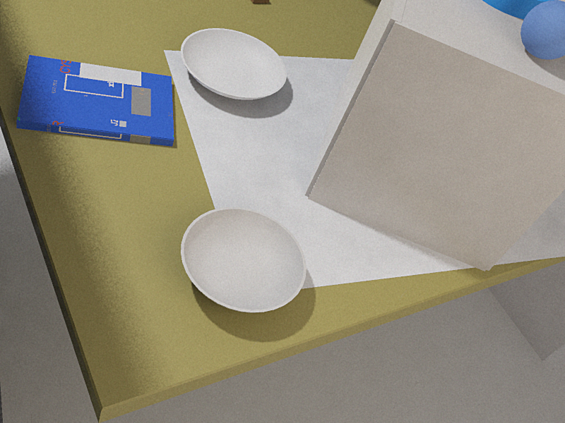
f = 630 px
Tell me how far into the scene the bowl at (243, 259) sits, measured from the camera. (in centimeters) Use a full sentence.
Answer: The distance between the lens and the bowl at (243, 259) is 68.4 centimeters.
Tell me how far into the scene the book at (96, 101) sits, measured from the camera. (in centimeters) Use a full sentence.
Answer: The distance between the lens and the book at (96, 101) is 76.4 centimeters.
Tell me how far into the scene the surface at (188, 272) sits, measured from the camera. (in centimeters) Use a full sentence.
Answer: The distance between the lens and the surface at (188, 272) is 62.0 centimeters.
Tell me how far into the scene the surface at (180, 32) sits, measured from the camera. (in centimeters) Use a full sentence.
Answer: The distance between the lens and the surface at (180, 32) is 92.6 centimeters.
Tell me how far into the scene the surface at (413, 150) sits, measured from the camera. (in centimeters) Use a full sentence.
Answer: The distance between the lens and the surface at (413, 150) is 69.1 centimeters.
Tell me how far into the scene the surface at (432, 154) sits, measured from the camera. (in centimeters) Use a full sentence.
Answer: The distance between the lens and the surface at (432, 154) is 68.9 centimeters.
